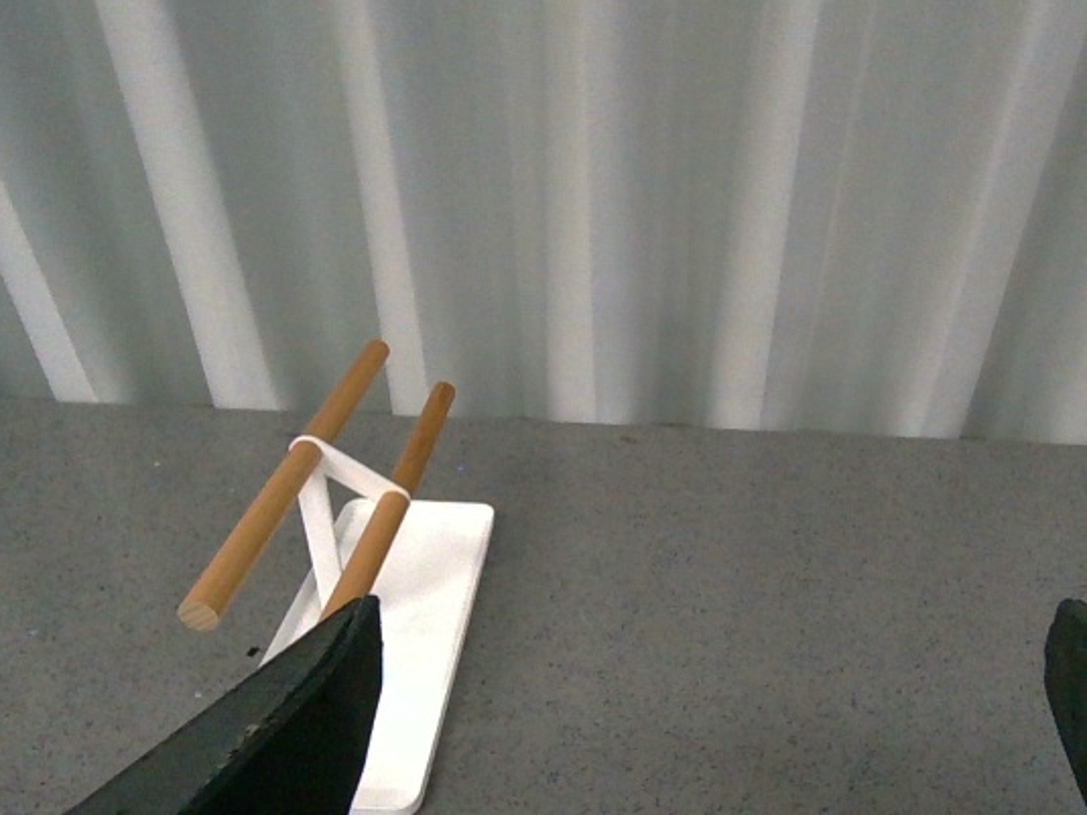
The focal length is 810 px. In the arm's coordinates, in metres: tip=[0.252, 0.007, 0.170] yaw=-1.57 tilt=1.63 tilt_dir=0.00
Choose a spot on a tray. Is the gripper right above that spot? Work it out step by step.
Tray: at (403, 653)
Going straight down, the gripper lands: below the picture
Error right in the picture ≈ -0.130 m
Error up in the picture ≈ 0.277 m
Picture right, in the arm's axes = (cos(yaw), sin(yaw)) = (cos(-1.57), sin(-1.57)) = (0.001, -1.000)
Picture up, in the arm's axes = (-sin(yaw), cos(yaw)) = (1.000, 0.001)
Move = error right · picture right + error up · picture up = -0.130 · (0.001, -1.000) + 0.277 · (1.000, 0.001) = (0.277, 0.130) m
New position = tip + move = (0.252, 0.007) + (0.277, 0.130) = (0.529, 0.137) m
Distance to move = √(0.277² + 0.130²) = 0.306 m
Lined up (within 0.02 m)? 0.306 ≥ 0.02, so no
